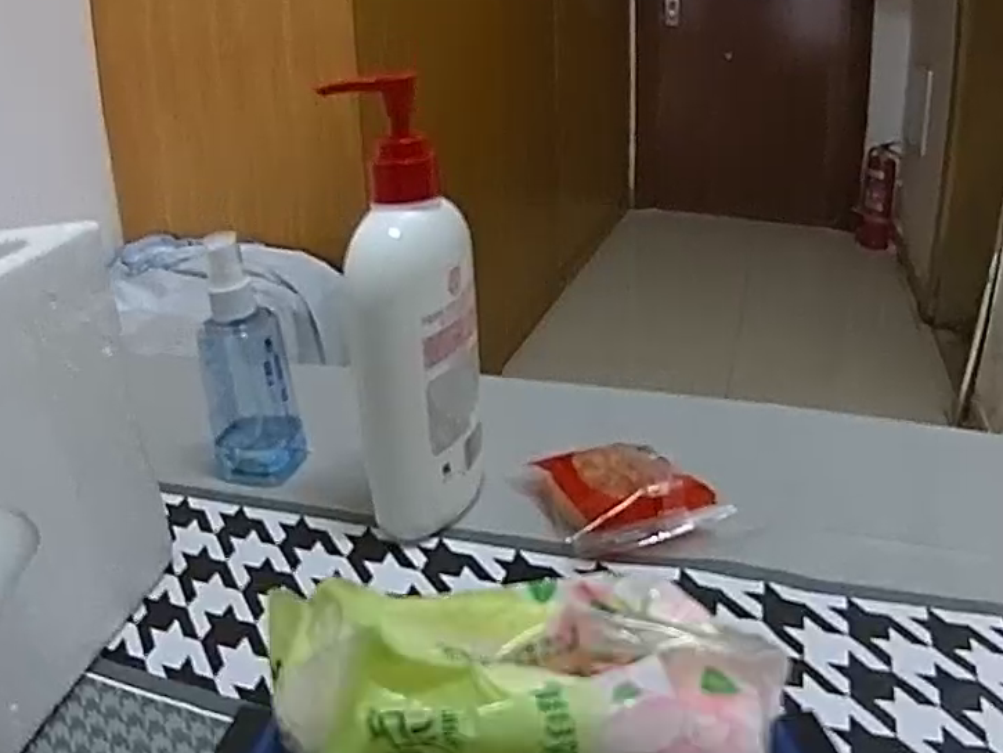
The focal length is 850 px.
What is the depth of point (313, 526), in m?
0.393
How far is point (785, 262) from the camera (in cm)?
308.9
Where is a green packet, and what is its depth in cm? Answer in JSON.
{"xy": [436, 723], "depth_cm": 10.2}
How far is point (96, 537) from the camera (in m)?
0.311
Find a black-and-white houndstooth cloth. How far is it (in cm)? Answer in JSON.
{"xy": [974, 717], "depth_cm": 27.6}
